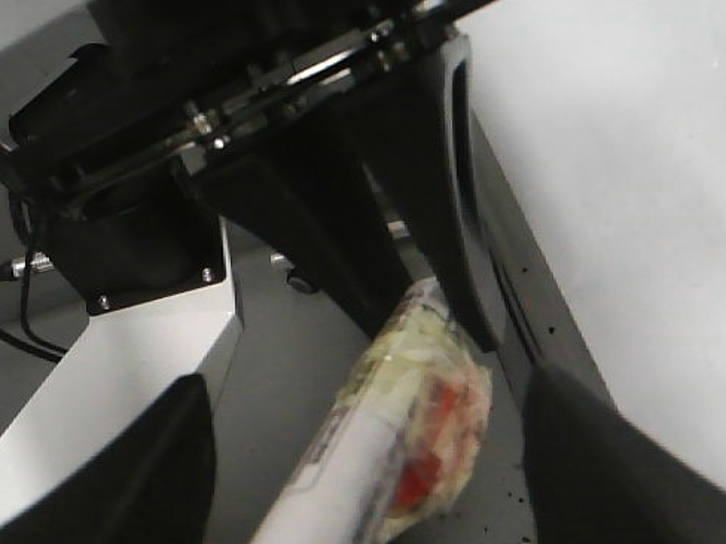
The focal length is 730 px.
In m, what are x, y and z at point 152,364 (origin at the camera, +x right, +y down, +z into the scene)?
(-0.139, 0.061, 0.490)

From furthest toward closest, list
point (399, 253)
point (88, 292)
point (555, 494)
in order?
point (88, 292)
point (399, 253)
point (555, 494)

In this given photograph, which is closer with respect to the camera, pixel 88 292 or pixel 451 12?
pixel 451 12

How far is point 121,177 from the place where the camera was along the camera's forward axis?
0.164 metres

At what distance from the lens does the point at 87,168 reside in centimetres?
16.1

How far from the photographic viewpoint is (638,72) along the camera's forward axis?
31.1 cm

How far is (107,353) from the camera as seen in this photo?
494mm

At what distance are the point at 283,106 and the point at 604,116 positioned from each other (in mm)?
220

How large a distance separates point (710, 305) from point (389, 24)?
193 millimetres

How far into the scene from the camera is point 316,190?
153 millimetres

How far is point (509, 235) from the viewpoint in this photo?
0.353 metres

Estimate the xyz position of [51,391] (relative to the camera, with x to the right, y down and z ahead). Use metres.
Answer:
(-0.207, 0.079, 0.497)

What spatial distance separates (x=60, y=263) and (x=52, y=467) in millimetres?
135

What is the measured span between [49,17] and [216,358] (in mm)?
434

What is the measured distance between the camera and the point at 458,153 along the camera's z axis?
0.494 ft

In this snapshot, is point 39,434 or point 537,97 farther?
point 39,434

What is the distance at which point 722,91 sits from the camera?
278 millimetres

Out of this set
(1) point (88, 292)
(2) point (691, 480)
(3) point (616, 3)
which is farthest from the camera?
(1) point (88, 292)

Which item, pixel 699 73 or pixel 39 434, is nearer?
pixel 699 73

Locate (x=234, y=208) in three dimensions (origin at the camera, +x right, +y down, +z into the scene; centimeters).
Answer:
(-2.8, -1.4, 15.7)

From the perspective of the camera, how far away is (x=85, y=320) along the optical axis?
0.524 metres

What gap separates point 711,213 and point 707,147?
0.086ft

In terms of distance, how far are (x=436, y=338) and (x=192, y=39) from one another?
74mm
